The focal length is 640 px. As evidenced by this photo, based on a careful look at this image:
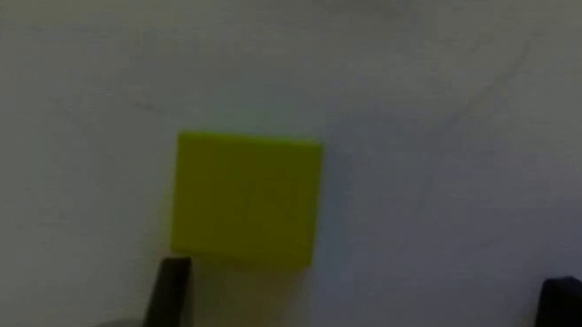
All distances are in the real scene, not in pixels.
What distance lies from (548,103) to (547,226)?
0.029 meters

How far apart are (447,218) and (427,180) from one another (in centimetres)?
1.0

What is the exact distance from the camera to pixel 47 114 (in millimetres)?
156

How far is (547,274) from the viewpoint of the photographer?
0.157 metres

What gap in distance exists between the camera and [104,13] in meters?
0.154

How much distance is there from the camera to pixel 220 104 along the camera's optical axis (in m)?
0.155

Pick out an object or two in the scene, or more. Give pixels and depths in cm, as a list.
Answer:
- yellow block (245,202): 14.2 cm
- table (13,91): 15.6 cm

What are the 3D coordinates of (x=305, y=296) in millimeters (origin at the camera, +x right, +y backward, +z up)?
(4, -159, -33)

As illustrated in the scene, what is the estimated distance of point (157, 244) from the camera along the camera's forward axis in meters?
0.159

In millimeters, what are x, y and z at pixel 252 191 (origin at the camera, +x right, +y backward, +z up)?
(-9, -142, -6)

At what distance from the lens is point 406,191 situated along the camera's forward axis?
6.12 inches

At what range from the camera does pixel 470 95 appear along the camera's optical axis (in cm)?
15.3

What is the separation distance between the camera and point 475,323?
15.8cm
